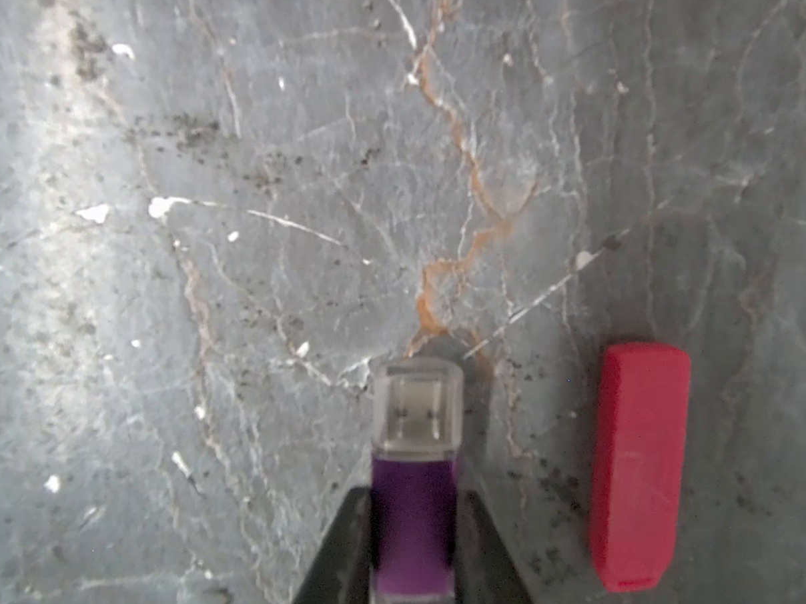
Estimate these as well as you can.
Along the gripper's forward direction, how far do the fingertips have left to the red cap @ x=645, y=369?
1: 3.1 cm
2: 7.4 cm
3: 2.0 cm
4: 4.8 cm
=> 3: 2.0 cm
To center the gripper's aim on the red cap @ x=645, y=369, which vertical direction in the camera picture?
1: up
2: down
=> 1: up
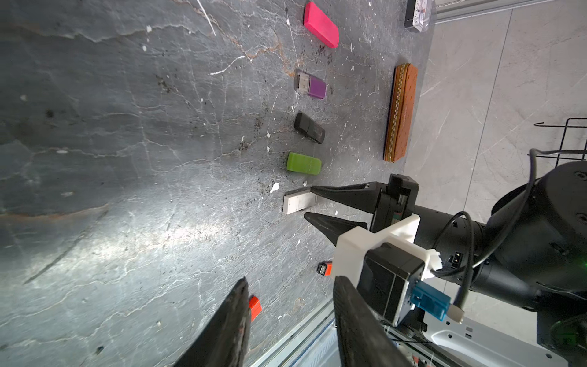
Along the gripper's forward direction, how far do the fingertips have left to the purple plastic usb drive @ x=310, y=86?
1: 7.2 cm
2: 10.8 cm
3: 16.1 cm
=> 3: 16.1 cm
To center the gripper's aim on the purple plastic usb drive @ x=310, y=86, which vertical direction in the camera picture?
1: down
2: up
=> 2: up
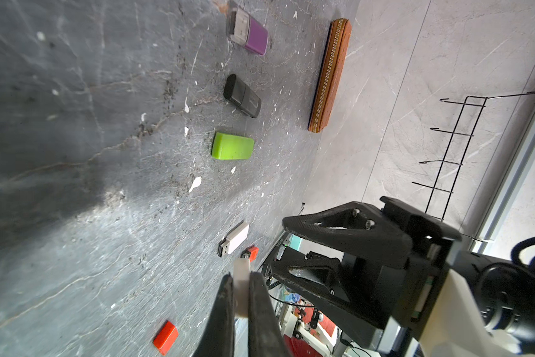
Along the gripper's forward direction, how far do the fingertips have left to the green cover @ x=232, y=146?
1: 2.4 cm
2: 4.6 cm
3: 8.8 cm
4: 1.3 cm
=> 3: 8.8 cm
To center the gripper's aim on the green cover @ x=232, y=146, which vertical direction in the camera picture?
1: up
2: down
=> 1: up
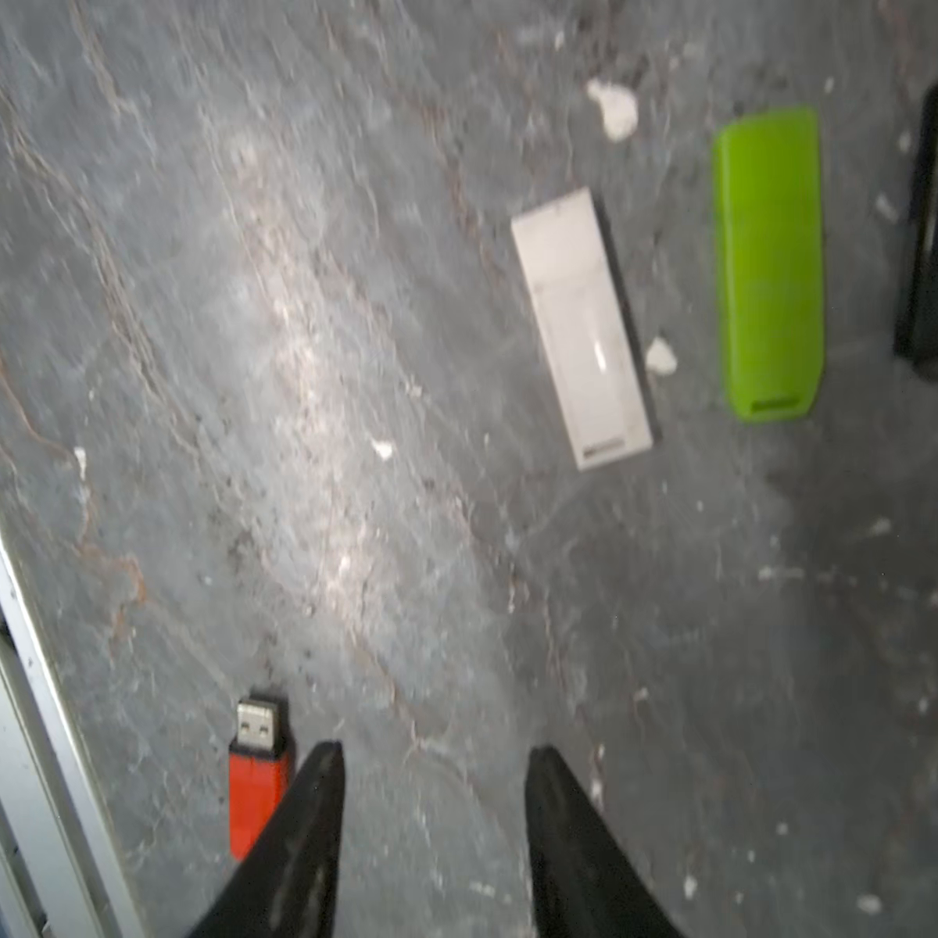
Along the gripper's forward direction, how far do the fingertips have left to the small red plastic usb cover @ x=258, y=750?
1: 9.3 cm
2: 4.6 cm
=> 2: 4.6 cm
